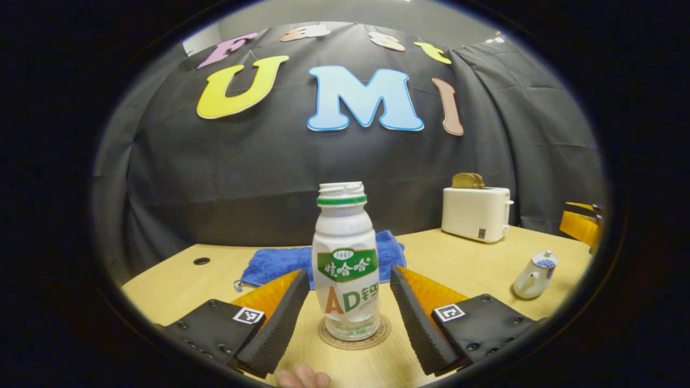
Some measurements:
Report the point-to-point distance between the spot at <361, 234> and the spot at <390, 172>. Give it in millimetres. Answer in JSON.
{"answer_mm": 437}
What's the distance from my viewpoint to the spot at <361, 234> (millimetres)? Answer in JSON.
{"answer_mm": 117}
If I'm looking through this camera, how far away is the spot at <377, 164> (millimetres)? Answer in JSON.
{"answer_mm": 508}
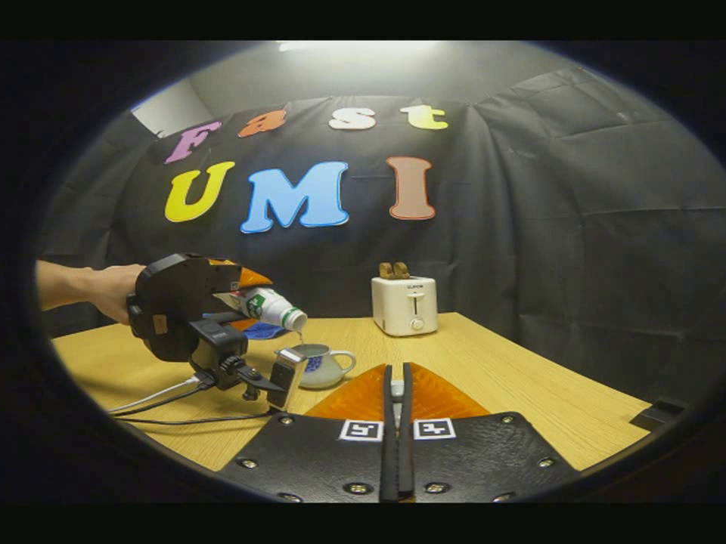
Report the point-to-point distance between the spot at <302, 289> and the spot at <196, 339>. Give it in millimetres. Answer in JSON.
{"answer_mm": 565}
What's the distance from my viewpoint to the spot at <196, 339> (millimetres)? Answer in JSON.
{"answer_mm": 160}
If I'm looking through this camera, how far away is the spot at <322, 250> (millimetres)? Answer in JSON.
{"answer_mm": 717}
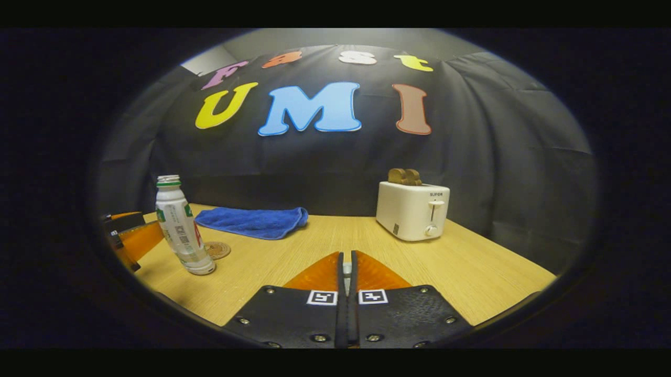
Report the point-to-point distance between the spot at <244, 196> and the spot at <295, 147>. Give it in millimetres. Answer in JSON.
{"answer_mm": 317}
What's the distance from my viewpoint to the spot at <446, 170> (millimetres)? Answer in JSON.
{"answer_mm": 502}
If I'm looking through this camera, how far away is the spot at <295, 147> (millimetres)? Answer in JSON.
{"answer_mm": 521}
